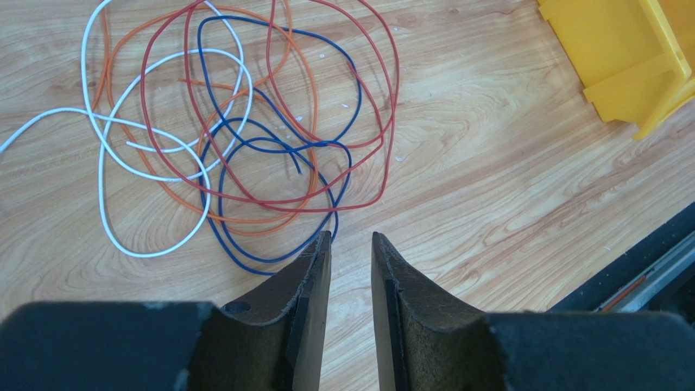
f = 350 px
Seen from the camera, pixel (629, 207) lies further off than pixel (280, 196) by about 108 millimeters.
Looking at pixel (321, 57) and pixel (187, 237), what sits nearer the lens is pixel (187, 237).
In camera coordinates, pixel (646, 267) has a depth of 357 millimeters.
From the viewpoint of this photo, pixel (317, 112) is 246 millimeters away.
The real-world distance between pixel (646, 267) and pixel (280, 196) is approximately 377 millimeters.
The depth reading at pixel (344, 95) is 255 millimeters.
